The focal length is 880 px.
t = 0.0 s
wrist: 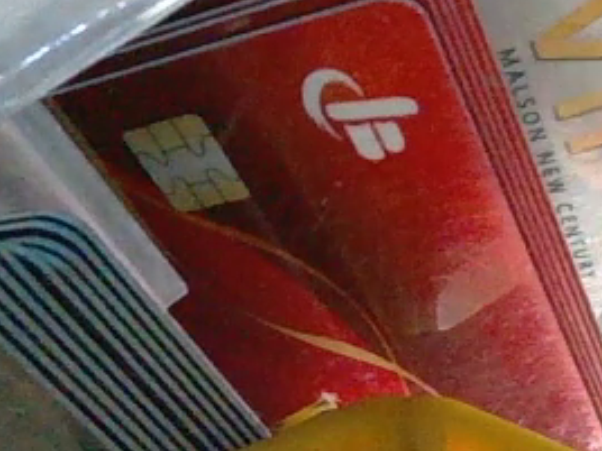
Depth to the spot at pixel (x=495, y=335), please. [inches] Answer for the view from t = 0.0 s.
approx. 3.7 inches
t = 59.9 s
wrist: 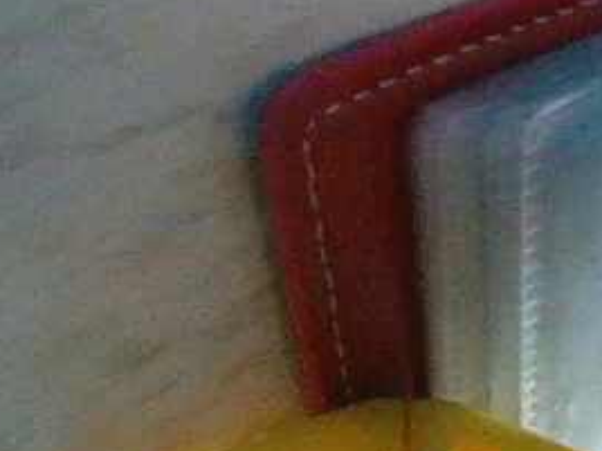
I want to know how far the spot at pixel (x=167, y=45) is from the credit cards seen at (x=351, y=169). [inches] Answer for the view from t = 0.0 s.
approx. 0.8 inches
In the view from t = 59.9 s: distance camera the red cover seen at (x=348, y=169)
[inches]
approx. 3.0 inches
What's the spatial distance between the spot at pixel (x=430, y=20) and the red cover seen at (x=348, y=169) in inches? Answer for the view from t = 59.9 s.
approx. 0.6 inches
